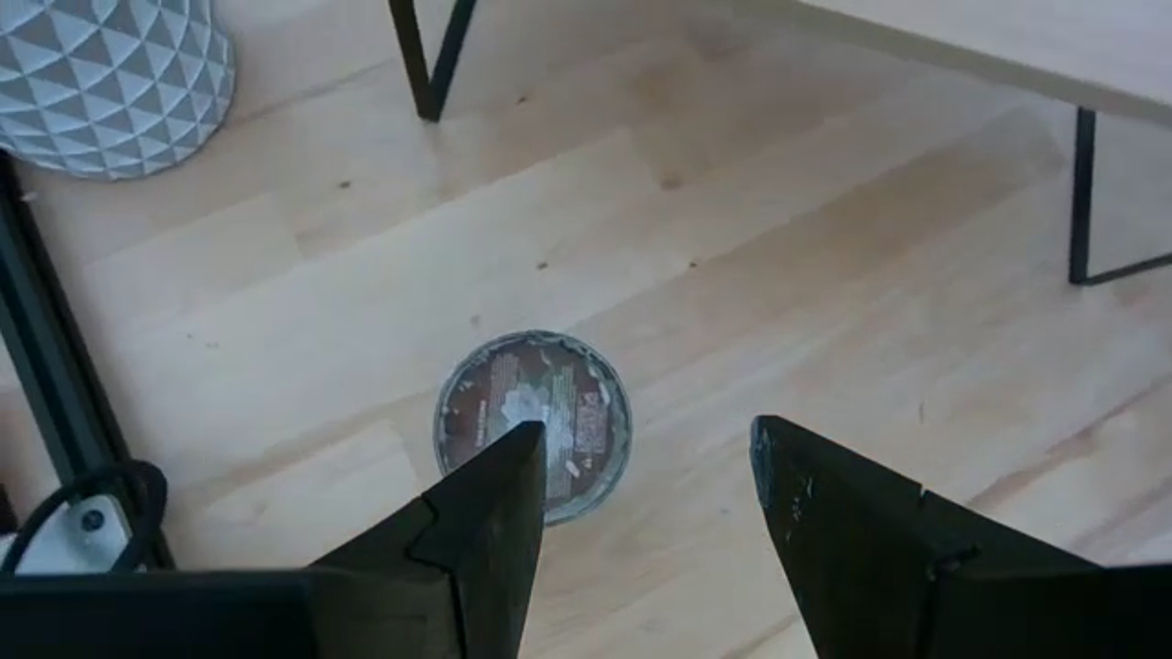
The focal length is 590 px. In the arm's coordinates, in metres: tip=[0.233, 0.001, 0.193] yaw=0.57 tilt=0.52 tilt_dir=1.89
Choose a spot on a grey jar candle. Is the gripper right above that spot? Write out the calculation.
Grey jar candle: pixel (583, 418)
Going straight down, the gripper lands at: (573, 433)
Gap right in the image ≈ 0.004 m
Gap up in the image ≈ 0.006 m
Image right, in the arm's axes = (cos(yaw), sin(yaw)) = (cos(0.57), sin(0.57)) = (0.842, 0.540)
Image up, in the arm's axes = (-sin(yaw), cos(yaw)) = (-0.540, 0.842)
Move = gap right · image right + gap up · image up = 0.004 · (0.842, 0.540) + 0.006 · (-0.540, 0.842) = (0.000, 0.007) m
Target = tip + move = (0.233, 0.001) + (0.000, 0.007) = (0.233, 0.008) m
Length of the move = √(0.000² + 0.007²) = 0.007 m
Lined up (within 0.02 m)? 0.007 < 0.02, so yes
